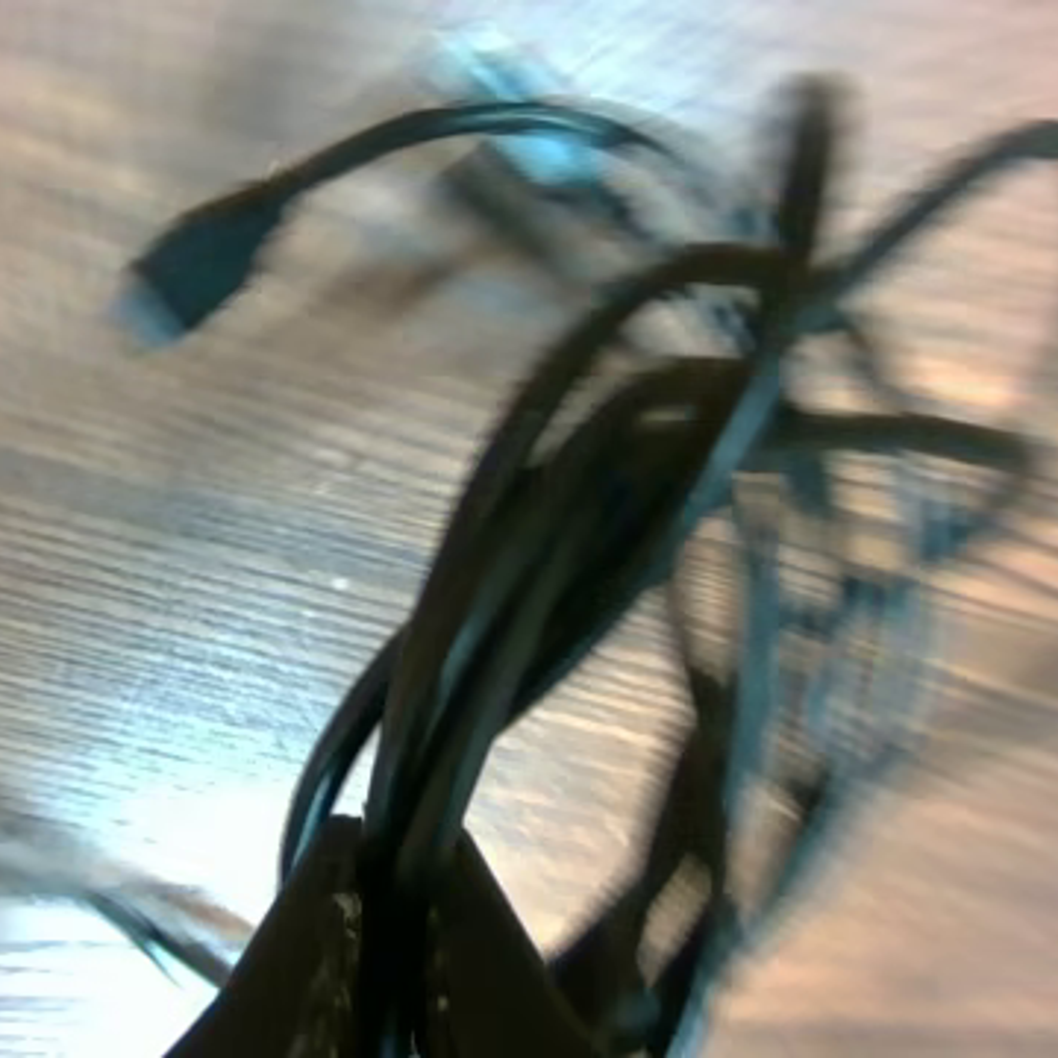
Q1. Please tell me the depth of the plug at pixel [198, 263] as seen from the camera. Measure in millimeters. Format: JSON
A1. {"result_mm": 193}

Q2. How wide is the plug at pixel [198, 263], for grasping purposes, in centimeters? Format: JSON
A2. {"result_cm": 1.8}

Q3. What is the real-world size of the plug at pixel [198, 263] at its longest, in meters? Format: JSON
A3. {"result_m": 0.041}

